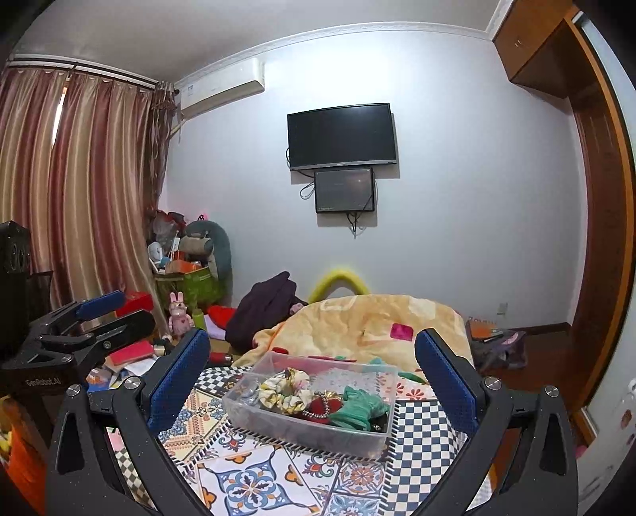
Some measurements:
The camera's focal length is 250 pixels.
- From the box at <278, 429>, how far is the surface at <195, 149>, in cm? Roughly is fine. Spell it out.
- Two hundred twenty-nine centimetres.
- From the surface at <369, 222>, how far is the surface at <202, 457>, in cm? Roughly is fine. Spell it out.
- One hundred fifty-nine centimetres.
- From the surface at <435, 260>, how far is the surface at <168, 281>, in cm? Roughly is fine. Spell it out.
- One hundred ninety-five centimetres.
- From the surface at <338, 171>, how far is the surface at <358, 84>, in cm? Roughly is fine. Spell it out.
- Seventy-two centimetres.
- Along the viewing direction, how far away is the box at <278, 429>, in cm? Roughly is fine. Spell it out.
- Thirty-one centimetres.
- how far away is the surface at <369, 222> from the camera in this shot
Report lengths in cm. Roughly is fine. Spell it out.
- One hundred sixty-three centimetres.
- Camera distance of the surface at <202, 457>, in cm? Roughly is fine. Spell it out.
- Twenty-seven centimetres.
